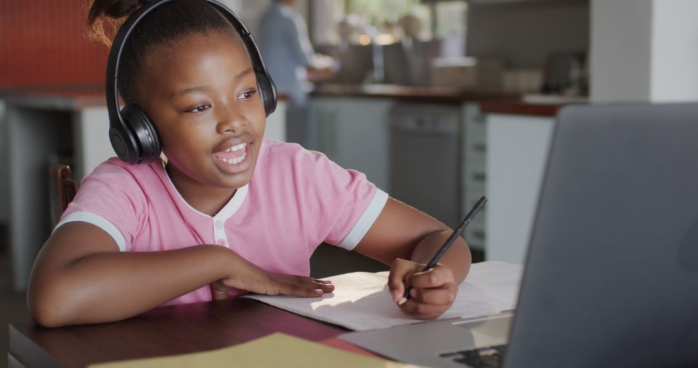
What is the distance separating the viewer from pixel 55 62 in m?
5.44

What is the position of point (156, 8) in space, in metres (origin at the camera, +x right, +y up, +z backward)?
(-0.26, 0.24, -1.17)

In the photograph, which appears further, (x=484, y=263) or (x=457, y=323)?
(x=484, y=263)

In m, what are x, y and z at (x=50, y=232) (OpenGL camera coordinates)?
(-1.32, -0.21, -3.78)

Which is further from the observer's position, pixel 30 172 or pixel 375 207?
pixel 30 172

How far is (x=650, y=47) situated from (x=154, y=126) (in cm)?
189

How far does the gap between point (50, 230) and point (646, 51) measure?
8.56ft

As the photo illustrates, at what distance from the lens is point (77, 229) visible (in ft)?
3.49

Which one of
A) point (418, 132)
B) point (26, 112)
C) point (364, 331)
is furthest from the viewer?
point (418, 132)

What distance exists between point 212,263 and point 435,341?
0.31m

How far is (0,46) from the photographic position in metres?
5.23

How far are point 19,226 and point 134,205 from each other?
108 inches

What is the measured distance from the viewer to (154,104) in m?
1.16

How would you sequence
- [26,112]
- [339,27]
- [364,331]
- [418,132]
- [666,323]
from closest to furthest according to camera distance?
1. [666,323]
2. [364,331]
3. [26,112]
4. [418,132]
5. [339,27]

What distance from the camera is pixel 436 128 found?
460cm

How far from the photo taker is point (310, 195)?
1.33 m

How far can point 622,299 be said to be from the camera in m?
0.61

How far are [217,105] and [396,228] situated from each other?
0.35 metres

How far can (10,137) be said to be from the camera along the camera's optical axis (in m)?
3.68

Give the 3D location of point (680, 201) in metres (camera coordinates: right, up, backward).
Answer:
(0.23, -0.01, -0.60)

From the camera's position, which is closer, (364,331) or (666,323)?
(666,323)

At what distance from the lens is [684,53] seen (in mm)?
2627

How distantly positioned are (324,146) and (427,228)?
4.28 meters
